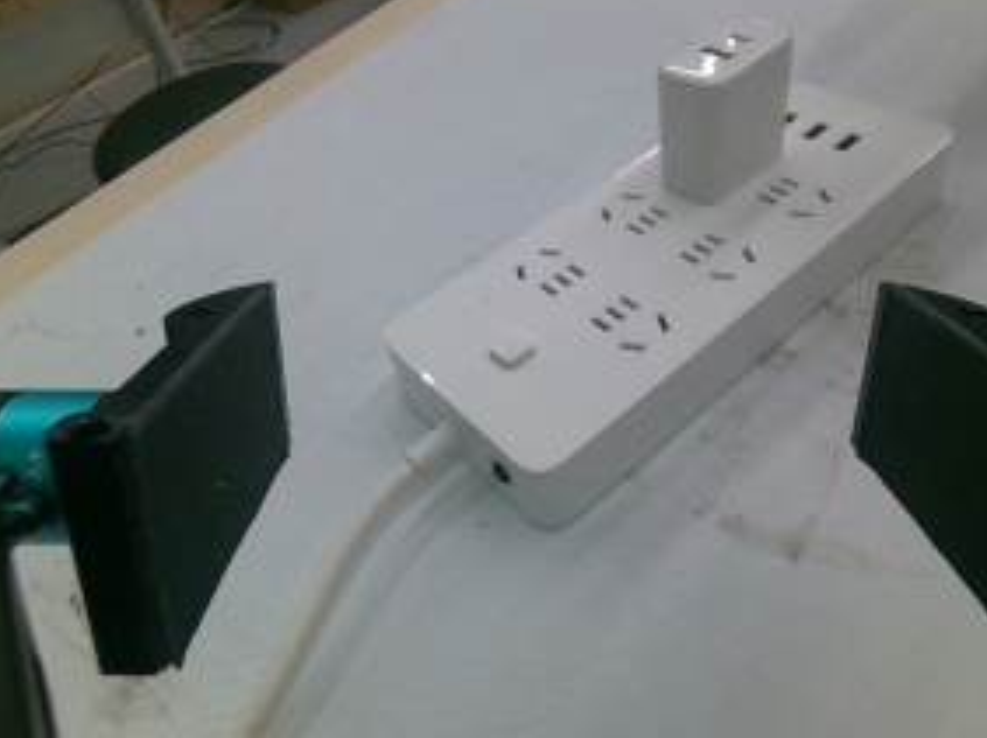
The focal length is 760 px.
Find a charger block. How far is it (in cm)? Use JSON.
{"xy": [722, 110], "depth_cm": 25.3}
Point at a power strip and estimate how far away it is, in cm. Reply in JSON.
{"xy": [673, 309], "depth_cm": 24.2}
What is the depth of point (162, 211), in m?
0.400
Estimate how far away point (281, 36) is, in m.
2.489
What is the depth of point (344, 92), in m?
0.465
